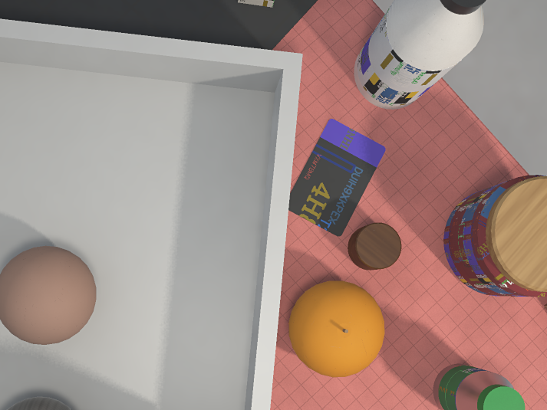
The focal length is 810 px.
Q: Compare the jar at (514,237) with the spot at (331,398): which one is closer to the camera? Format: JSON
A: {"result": "jar at (514,237)"}
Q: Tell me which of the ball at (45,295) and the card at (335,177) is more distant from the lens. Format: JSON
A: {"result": "card"}
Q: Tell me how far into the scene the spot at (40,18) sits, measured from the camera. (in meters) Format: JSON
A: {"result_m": 0.665}
